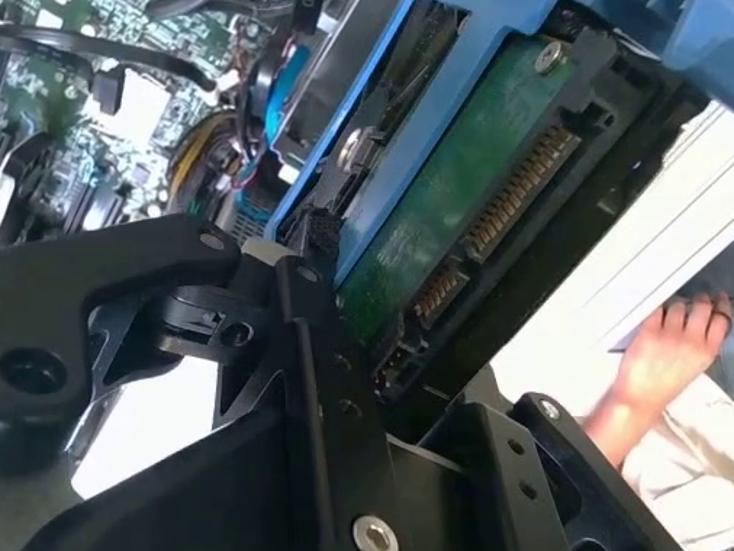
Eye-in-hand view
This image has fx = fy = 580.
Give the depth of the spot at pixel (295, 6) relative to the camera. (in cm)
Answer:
About 16.6 cm.
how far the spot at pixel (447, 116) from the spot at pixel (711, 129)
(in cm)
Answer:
39.3 cm
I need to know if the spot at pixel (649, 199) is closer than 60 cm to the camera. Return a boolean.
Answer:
true
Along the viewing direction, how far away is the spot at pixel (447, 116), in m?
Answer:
Close to 0.115 m.
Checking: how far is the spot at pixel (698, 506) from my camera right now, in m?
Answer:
The camera is 0.623 m from the spot at pixel (698, 506).
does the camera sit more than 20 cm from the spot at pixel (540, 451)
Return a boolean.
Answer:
false
